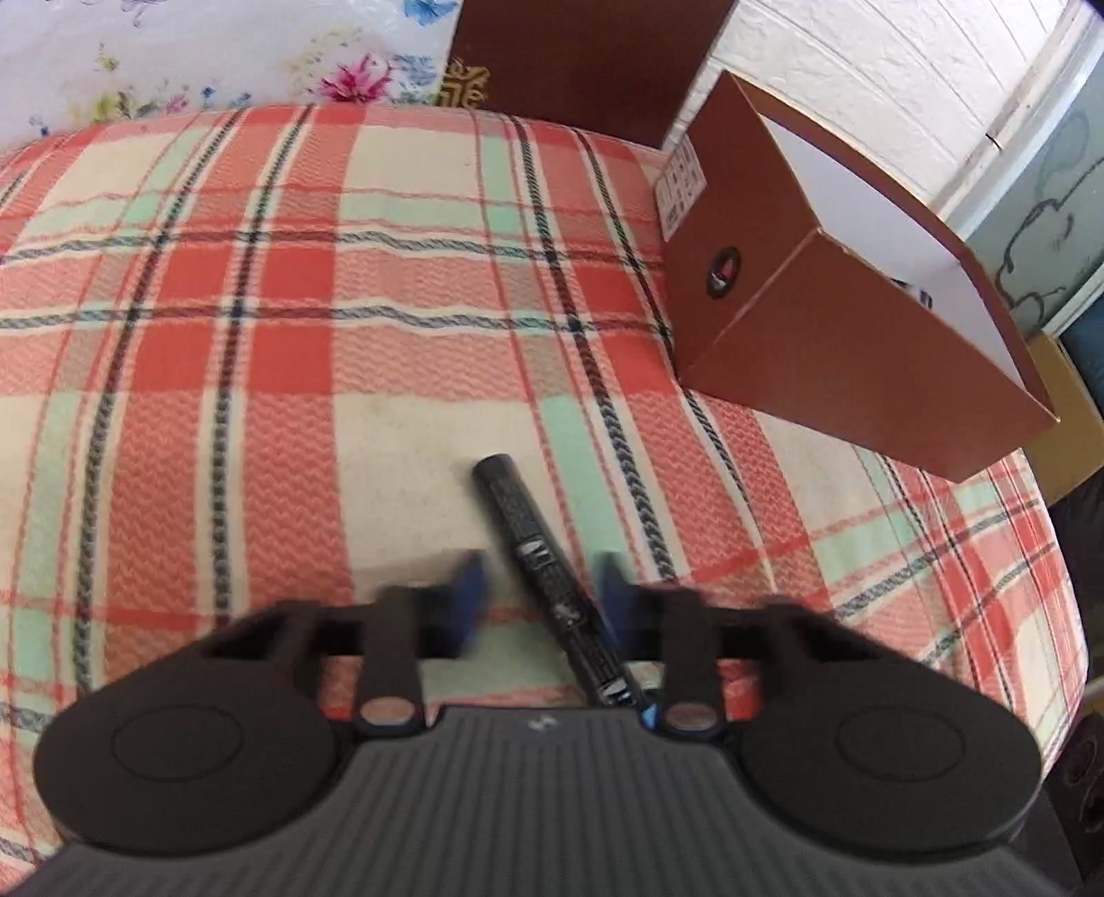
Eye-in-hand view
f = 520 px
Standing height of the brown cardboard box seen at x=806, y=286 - 10 centimetres
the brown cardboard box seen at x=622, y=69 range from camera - 32 centimetres
